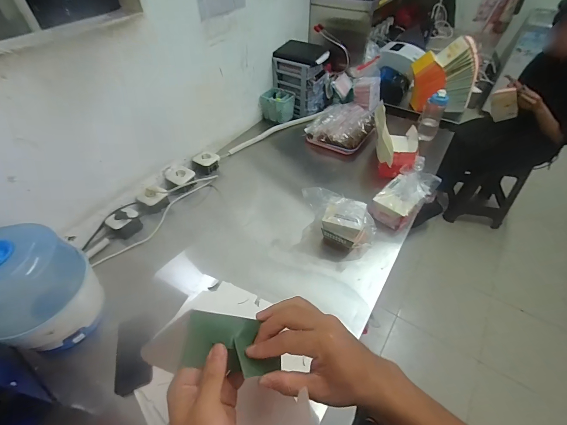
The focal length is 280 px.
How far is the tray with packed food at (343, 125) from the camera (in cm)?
124.6
